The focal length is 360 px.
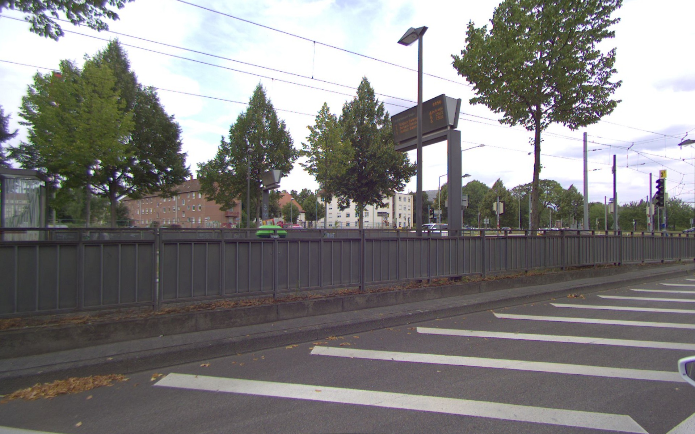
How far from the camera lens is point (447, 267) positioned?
6.55m

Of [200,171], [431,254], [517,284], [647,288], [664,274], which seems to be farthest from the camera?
[200,171]

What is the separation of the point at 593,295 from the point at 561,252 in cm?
172

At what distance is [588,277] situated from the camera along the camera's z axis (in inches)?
332

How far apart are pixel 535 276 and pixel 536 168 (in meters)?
2.67

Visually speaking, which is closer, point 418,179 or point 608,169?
point 418,179

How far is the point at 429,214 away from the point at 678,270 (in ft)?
79.3

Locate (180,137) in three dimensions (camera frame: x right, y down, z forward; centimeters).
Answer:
(-1280, -596, 2682)

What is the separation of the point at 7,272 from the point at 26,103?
12.6m

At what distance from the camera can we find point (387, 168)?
3483 cm

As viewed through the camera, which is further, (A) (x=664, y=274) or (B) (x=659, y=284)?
(A) (x=664, y=274)

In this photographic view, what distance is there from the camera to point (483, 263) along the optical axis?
7183 millimetres

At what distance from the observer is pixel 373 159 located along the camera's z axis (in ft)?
99.3

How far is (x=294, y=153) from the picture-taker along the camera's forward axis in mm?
28433

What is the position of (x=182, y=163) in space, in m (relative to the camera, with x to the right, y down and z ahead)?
(-11.68, -3.75, 24.84)

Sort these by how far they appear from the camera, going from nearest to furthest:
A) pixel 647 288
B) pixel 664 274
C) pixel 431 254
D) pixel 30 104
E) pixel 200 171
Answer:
1. pixel 431 254
2. pixel 647 288
3. pixel 664 274
4. pixel 30 104
5. pixel 200 171

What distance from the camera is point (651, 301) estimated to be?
21.6ft

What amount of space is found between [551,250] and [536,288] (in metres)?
1.88

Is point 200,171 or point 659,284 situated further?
point 200,171

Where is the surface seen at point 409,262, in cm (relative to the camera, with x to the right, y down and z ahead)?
(103, 71, 618)

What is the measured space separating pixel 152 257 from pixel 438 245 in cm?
458

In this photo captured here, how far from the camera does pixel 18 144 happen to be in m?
20.6

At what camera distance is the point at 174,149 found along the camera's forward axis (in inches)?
973
